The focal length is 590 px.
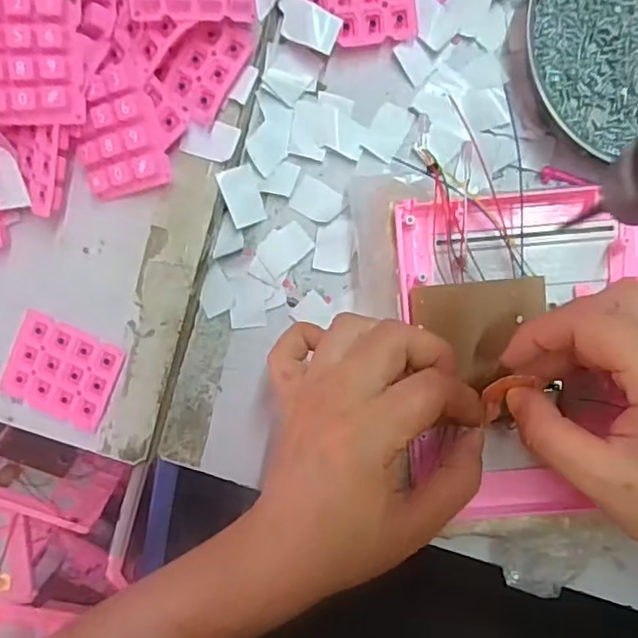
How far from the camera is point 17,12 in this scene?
32.0 centimetres

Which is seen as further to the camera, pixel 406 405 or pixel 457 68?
pixel 457 68

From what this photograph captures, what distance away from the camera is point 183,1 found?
0.311 m

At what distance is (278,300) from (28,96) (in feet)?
0.499

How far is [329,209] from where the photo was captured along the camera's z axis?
13.48 inches

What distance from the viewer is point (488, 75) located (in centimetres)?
33.0

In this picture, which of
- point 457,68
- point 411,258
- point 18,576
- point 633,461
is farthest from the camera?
point 18,576

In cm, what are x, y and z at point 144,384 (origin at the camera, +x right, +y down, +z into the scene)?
(-9.7, 3.9, 34.1)

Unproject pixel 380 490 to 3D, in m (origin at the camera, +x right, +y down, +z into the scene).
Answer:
(0.025, 0.070, 0.229)

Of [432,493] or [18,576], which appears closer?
[432,493]

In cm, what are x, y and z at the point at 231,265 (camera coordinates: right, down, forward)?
(-4.8, -2.8, 34.9)

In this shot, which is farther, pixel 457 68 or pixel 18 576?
pixel 18 576

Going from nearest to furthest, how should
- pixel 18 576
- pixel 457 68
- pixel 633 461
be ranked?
pixel 633 461 → pixel 457 68 → pixel 18 576

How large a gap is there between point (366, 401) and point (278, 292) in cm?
12.4

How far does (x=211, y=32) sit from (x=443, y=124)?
128mm

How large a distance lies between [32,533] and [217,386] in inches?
18.82

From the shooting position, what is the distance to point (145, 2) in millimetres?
308

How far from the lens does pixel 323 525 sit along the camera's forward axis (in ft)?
0.757

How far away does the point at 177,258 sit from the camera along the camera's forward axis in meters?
0.341

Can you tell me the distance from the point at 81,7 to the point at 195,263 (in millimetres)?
129

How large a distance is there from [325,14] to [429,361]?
0.191 m

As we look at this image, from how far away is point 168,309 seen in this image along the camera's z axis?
34.0 centimetres

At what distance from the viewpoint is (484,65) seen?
0.331m
